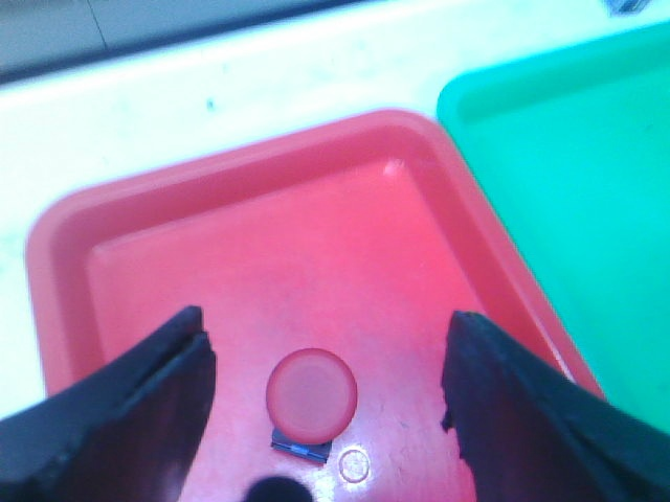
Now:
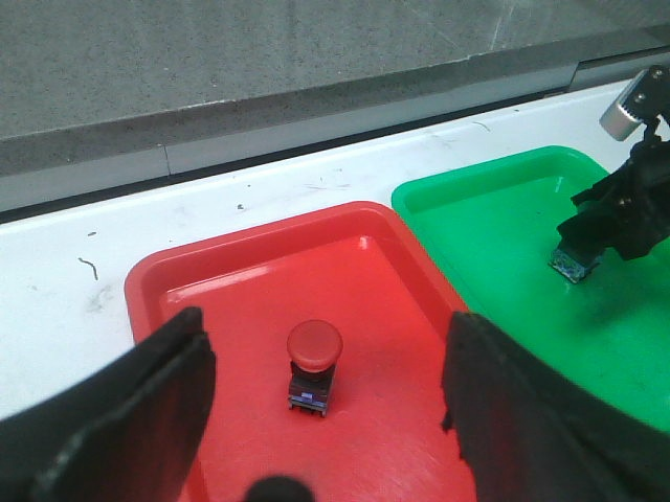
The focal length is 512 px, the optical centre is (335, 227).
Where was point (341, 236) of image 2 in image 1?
[360, 161]
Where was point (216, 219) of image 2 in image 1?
[173, 123]
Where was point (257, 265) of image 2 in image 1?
[231, 205]
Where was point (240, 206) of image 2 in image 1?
[211, 103]
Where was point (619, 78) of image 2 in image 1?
out of view
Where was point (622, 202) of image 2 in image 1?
out of view
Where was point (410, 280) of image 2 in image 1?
[461, 240]
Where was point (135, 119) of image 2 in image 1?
out of view
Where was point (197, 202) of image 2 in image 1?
[146, 94]
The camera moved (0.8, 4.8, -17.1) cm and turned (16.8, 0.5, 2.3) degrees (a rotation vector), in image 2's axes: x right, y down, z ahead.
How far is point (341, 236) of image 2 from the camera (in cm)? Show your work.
Match in image 1: (360, 161)
Lens distortion: small
Corrected for the turn = (360, 161) rotated by (-16.8, -0.5, -2.3) degrees = (356, 311)
Disparity in y = 311 - 236 = 75 px
Pixels from centre = 311 - 227 = 84 px
Depth = (focal length · move down - pixels from centre · move ahead) / disparity = (512 · 4.8 - 84 · (-17.1)) / 75 = (2457.6 - (-1436.4)) / 75 = 3894 / 75 = 51.9 cm
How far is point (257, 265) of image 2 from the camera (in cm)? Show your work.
Match in image 1: (231, 205)
Lens distortion: small
Corrected for the turn = (231, 205) rotated by (-16.8, -0.5, -2.3) degrees = (225, 362)
Disparity in y = 362 - 265 = 97 px
Pixels from centre = 362 - 227 = 135 px
Depth = (focal length · move down - pixels from centre · move ahead) / disparity = (512 · 4.8 - 135 · (-17.1)) / 97 = (2457.6 - (-2308.5)) / 97 = 4766.1 / 97 = 49.1 cm
